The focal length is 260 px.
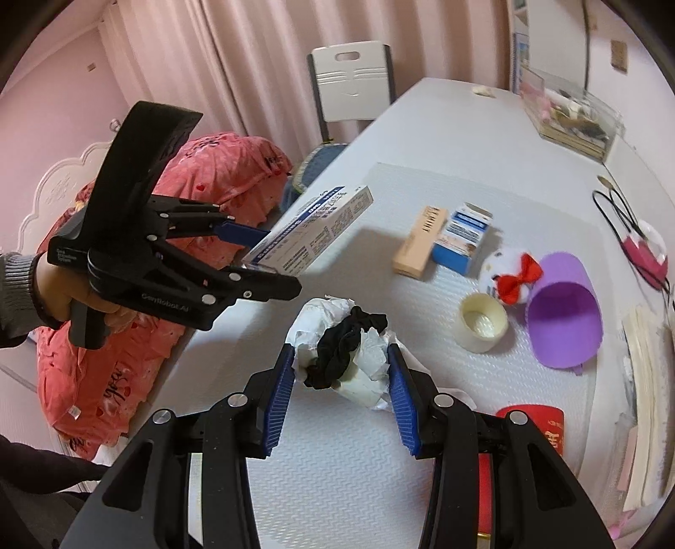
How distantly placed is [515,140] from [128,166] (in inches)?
22.88

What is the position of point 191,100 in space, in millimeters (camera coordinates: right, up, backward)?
(-1092, 1394, -1357)

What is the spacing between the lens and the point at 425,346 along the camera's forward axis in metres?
0.188

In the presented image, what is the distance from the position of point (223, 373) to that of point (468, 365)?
202 mm

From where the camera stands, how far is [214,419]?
64mm

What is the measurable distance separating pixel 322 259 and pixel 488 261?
0.157 m

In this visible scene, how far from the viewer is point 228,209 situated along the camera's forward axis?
3.585 feet

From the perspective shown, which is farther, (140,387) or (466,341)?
(140,387)

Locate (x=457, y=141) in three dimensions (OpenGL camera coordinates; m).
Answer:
(0.215, 0.256, -0.375)

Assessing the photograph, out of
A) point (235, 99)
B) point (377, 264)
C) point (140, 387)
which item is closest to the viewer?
point (377, 264)

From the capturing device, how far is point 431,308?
0.205 meters

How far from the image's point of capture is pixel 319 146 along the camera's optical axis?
1079mm

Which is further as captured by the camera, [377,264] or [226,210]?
[226,210]

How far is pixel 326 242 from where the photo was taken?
195mm

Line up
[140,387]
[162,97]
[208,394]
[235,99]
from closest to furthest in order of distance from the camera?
[208,394], [140,387], [235,99], [162,97]

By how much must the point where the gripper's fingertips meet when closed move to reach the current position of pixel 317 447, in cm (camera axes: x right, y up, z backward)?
(-1.5, -7.7, -2.9)

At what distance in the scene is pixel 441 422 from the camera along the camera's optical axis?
0.068 meters

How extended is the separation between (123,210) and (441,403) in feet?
0.543

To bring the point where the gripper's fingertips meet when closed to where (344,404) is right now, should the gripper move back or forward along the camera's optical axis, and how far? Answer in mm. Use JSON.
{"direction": "forward", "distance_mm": 45}

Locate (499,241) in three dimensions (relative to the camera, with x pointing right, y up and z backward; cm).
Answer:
(17.0, 4.6, -23.2)

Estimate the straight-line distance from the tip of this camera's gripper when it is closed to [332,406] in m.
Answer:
0.068

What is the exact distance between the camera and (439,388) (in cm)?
16.5

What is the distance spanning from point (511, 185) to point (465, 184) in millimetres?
77

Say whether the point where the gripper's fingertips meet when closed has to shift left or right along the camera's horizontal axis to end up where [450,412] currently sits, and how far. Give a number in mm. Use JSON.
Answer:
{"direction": "right", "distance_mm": 34}

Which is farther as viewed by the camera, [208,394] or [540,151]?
[540,151]

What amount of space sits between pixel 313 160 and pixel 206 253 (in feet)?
2.051

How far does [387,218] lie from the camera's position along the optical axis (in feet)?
0.915
